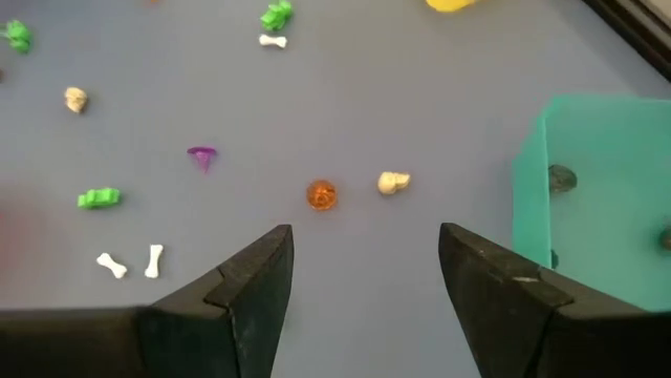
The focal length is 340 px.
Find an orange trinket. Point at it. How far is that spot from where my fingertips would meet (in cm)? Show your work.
Where the fingertips would meet: at (367, 245), depth ~ 10.9 cm
Orange trinket: at (321, 194), depth ~ 25.9 cm
Forward = object depth - fingertip depth = 25.9 - 10.9 = 15.0 cm
Right of the fingertips ~ -2.0 cm
Down from the fingertips ~ -1.3 cm
Total distance = sqrt(forward**2 + right**2 + down**2) = sqrt(15.0**2 + (-2.0)**2 + (-1.3)**2) = 15.2 cm
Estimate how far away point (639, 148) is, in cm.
23.7
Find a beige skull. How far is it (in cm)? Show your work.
Pixel: (391, 183)
Edges: (377, 183), (409, 183)
Span in the image = 409 - 377 = 32 px
True span ~ 2.3 cm
Depth = focal length * true span / span in the image = 340 * 2.3 / 32 = 24.4 cm
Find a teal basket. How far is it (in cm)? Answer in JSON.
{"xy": [598, 167], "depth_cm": 24.9}
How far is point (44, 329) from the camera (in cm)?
3.5
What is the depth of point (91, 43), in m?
0.348
